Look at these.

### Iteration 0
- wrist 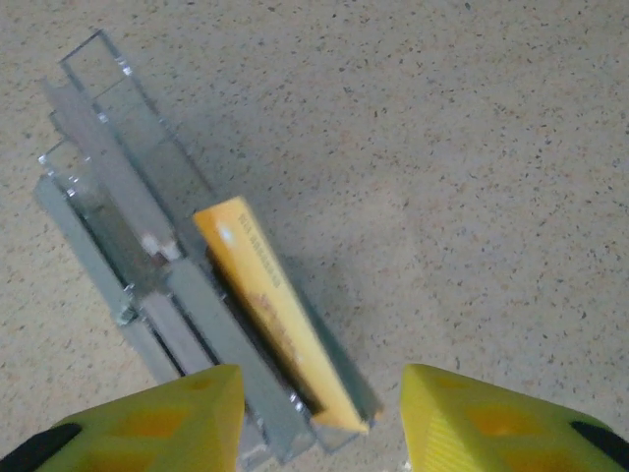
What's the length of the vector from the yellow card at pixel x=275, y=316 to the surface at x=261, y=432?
Looks like 5.0 cm.
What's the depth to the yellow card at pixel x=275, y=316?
I'd estimate 13.6 cm.
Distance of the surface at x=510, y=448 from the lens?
The camera is 5.7 cm from the surface at x=510, y=448.

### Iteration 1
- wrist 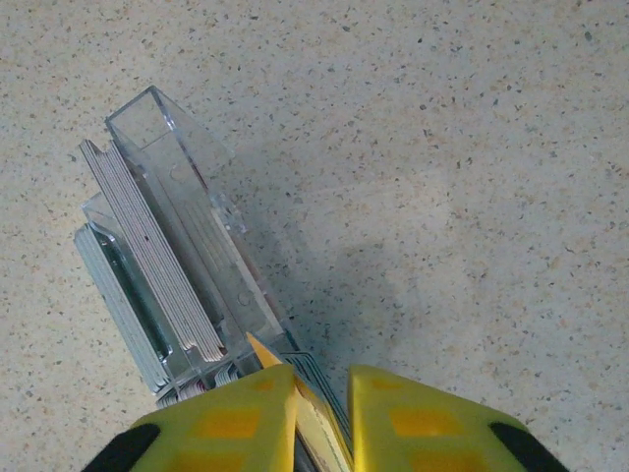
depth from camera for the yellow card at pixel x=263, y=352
Roughly 11.6 cm from the viewpoint.
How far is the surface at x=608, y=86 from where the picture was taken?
The depth is 21.3 cm.
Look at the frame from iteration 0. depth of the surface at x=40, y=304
25.1 cm.

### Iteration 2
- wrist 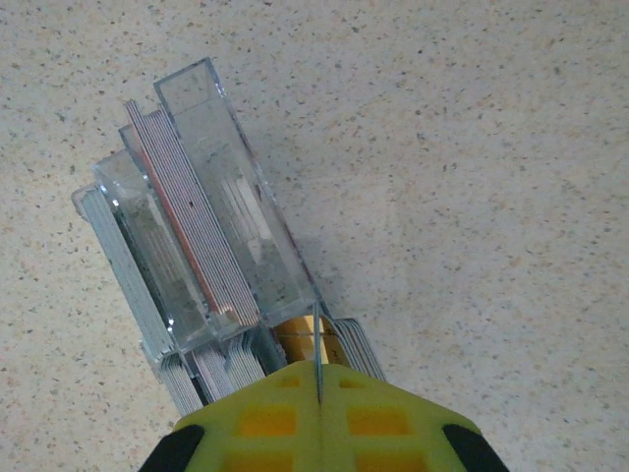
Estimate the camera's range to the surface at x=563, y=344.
About 24.7 cm from the camera.

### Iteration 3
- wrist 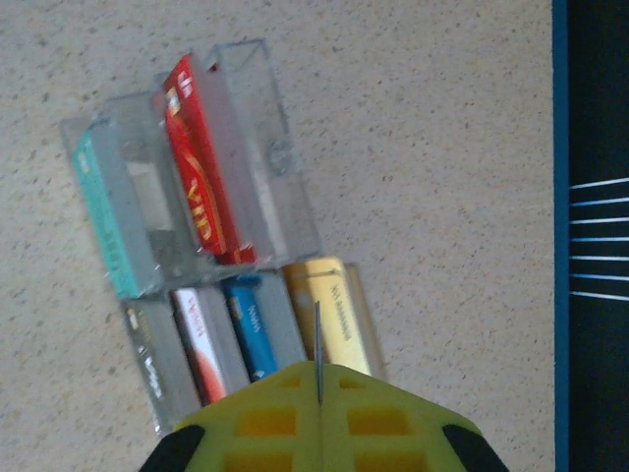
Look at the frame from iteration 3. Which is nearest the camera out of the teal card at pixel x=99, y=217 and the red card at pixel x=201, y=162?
Pretty sure it's the red card.
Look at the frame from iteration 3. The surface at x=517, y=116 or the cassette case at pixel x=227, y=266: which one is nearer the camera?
The cassette case at pixel x=227, y=266 is the nearer one.
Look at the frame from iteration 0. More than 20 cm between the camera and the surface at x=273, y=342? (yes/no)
No.
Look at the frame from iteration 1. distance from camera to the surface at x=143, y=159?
The camera is 13.6 cm from the surface at x=143, y=159.
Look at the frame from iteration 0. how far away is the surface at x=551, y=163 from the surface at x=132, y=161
approx 25.2 cm
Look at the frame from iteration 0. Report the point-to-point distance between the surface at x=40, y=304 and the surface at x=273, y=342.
19.1 cm or so.
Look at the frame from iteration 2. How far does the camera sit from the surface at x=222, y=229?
Its depth is about 14.0 cm.
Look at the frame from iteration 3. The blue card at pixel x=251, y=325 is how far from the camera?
It's 17.8 cm away.
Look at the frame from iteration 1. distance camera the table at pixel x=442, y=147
22.1 cm, roughly.
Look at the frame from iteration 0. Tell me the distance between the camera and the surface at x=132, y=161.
About 16.0 cm.
